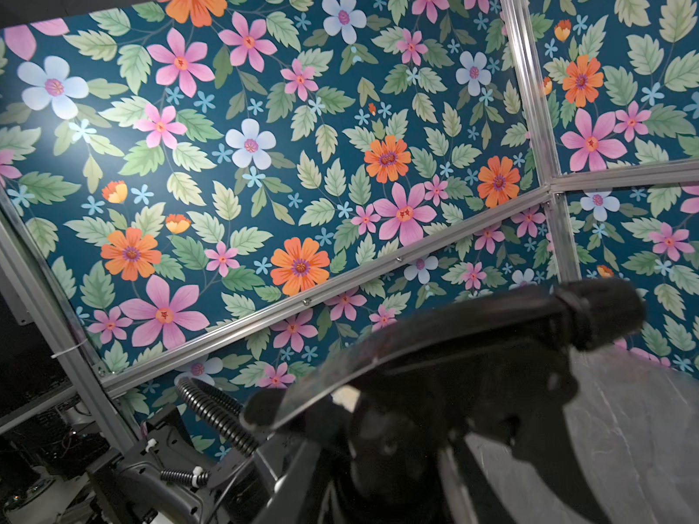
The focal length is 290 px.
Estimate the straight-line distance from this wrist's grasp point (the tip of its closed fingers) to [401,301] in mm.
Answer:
593

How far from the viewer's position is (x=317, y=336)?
653mm

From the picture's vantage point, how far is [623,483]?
0.43 meters

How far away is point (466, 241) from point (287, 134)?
17.90 inches

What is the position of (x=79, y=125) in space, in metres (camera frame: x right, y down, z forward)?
(-0.445, -0.213, 0.529)

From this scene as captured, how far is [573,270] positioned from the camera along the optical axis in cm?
70.6

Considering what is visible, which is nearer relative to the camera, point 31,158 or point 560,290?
point 560,290

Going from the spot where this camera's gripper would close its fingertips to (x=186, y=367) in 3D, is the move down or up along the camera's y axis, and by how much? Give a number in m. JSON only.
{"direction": "down", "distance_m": 0.142}

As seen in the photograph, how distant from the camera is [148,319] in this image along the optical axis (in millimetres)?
581

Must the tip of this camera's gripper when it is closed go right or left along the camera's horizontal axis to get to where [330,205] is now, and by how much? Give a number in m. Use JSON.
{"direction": "left", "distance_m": 0.046}

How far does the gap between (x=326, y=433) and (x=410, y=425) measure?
0.070 ft

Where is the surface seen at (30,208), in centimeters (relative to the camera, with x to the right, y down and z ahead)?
(-51.7, -8.1, 53.1)

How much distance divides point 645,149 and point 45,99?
102.1cm

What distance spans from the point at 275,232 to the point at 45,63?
1.399 ft

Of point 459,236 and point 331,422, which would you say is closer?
point 331,422

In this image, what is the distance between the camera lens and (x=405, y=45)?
1.977ft

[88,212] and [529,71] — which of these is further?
[529,71]

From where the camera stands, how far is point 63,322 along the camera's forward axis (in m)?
0.54

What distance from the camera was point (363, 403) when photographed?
7.3 cm

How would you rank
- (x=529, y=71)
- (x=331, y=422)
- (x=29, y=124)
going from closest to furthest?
(x=331, y=422)
(x=29, y=124)
(x=529, y=71)

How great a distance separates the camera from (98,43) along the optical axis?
1.713 ft

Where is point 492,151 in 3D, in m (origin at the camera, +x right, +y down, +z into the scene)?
(0.338, -0.243, 0.659)

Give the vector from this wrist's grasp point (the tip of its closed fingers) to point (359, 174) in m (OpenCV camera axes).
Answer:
(0.016, -0.222, 0.520)

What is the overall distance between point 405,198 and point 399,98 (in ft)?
0.64

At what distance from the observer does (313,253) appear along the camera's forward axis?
61.8cm

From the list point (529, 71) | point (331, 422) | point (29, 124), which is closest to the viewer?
point (331, 422)

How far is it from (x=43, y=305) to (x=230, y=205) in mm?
321
